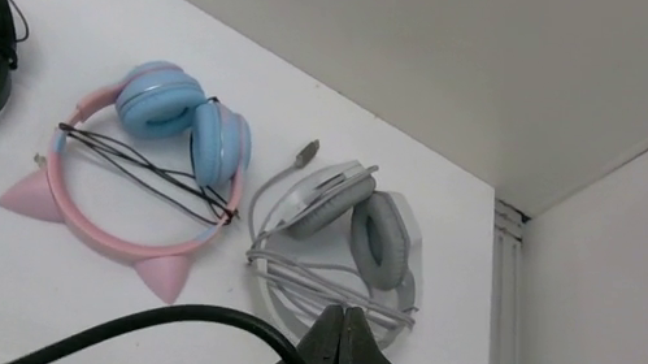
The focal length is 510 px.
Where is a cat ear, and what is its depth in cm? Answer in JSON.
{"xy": [30, 198], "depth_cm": 44.3}
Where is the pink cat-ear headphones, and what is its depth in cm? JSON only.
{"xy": [160, 103], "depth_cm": 49.0}
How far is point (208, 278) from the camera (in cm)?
51.4
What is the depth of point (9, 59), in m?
0.466
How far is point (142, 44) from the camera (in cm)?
58.9
